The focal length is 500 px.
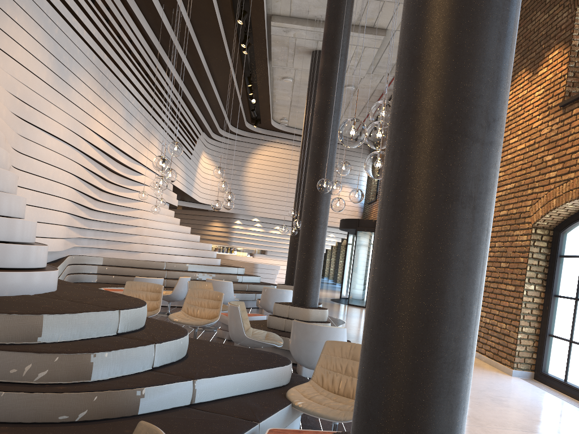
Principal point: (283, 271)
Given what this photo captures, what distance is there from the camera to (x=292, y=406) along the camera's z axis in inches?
139

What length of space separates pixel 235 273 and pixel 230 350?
8.67 meters

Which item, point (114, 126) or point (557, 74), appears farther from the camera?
point (114, 126)

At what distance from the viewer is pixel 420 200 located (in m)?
1.54

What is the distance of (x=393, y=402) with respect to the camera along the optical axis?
1.57 meters

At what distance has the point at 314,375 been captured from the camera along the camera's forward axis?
3927 mm

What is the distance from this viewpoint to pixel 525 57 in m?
8.09

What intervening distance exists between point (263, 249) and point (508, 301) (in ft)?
43.6

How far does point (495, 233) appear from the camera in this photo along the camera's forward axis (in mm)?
8446

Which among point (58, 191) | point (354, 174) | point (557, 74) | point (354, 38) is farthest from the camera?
point (354, 174)

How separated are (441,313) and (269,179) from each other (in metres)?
18.0

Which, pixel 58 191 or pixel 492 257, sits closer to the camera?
pixel 58 191

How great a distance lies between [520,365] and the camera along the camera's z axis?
7325mm

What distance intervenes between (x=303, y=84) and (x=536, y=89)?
295 inches

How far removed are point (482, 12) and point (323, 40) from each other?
19.4 feet

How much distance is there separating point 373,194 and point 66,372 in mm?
18866

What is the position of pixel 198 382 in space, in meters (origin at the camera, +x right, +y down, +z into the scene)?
(-0.55, 0.72, 3.20)

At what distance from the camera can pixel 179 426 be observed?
2.80 m

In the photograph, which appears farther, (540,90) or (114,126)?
(114,126)

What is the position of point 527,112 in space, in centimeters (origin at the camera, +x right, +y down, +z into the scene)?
(383, -249, 782)

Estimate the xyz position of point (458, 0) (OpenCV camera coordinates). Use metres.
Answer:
(0.53, -0.82, 1.51)

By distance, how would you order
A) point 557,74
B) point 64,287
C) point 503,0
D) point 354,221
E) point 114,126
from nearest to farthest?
point 503,0 → point 64,287 → point 557,74 → point 114,126 → point 354,221

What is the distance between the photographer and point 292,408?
11.6ft
